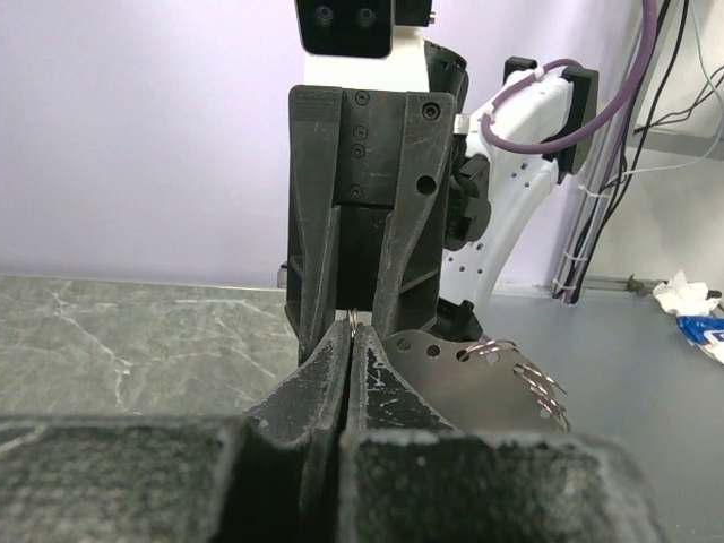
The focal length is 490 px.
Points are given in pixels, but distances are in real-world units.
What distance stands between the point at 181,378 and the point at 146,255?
11.55 inches

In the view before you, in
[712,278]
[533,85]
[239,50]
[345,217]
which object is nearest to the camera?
[345,217]

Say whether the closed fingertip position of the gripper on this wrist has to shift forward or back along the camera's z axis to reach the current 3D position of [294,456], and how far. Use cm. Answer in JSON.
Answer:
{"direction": "back", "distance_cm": 10.7}

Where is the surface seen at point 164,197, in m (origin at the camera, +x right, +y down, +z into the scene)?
(-0.301, -0.113, 0.755)

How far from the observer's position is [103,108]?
689 mm

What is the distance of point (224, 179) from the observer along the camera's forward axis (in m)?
0.740

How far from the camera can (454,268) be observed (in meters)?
0.495

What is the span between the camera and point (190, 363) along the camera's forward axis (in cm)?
61.8

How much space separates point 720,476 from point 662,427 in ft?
0.241

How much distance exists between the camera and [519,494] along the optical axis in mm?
31

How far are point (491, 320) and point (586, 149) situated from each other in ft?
0.963

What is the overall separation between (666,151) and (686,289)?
9.36 inches

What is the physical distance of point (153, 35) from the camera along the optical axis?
642mm

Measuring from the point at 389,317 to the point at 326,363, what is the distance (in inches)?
2.56

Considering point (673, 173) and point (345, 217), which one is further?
point (673, 173)

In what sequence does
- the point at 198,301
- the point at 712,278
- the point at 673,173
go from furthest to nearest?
the point at 712,278
the point at 673,173
the point at 198,301

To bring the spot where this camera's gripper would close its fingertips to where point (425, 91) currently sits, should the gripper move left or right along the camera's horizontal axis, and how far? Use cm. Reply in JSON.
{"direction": "right", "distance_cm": 2.8}

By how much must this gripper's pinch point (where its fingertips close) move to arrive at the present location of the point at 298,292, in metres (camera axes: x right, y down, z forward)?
(-0.027, -0.009, 0.072)

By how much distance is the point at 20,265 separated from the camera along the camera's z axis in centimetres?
81.5

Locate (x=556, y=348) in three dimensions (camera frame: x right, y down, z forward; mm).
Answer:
(277, 110, 686)

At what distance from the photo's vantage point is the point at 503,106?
43.0 centimetres

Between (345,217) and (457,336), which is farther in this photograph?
(457,336)

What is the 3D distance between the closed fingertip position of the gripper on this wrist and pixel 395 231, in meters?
0.050

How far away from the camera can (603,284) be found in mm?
852

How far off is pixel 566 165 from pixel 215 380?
1.548ft

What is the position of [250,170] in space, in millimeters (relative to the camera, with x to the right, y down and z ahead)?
(-165, -150, 731)
